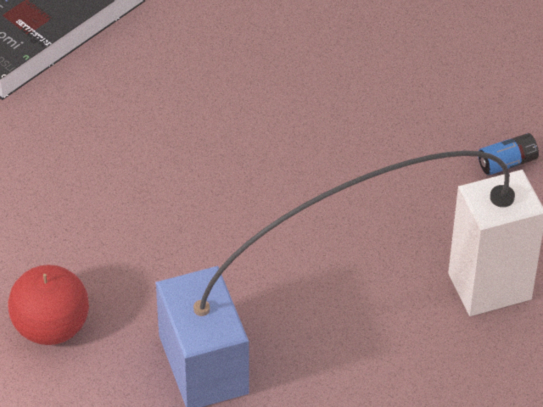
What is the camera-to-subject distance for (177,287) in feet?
5.789

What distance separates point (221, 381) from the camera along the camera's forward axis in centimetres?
176.3

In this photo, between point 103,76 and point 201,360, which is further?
point 103,76

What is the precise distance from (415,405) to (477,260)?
133 mm

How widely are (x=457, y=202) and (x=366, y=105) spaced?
0.784ft

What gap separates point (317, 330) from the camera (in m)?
1.837

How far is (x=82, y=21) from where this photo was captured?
2.032 metres

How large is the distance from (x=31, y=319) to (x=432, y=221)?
381mm

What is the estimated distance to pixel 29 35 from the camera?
202.0 cm

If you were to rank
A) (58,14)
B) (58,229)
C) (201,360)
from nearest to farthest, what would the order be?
(201,360) → (58,229) → (58,14)

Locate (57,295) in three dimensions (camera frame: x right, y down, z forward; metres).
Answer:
(-0.181, 0.078, 1.783)

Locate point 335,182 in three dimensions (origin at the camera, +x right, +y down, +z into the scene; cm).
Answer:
(5.9, -1.9, 194.3)

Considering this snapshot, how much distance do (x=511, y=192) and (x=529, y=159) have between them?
0.602 ft

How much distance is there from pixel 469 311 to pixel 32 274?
1.244ft

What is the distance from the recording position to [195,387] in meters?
1.758

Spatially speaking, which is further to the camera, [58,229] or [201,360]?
[58,229]

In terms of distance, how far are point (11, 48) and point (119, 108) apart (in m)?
0.118

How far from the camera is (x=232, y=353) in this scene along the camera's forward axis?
1738mm

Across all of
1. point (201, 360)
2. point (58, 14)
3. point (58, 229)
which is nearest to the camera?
point (201, 360)

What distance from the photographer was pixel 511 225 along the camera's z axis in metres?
1.761

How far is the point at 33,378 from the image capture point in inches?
70.97

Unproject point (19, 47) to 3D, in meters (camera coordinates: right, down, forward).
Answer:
(-0.239, -0.149, 2.010)

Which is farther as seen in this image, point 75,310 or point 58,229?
point 58,229
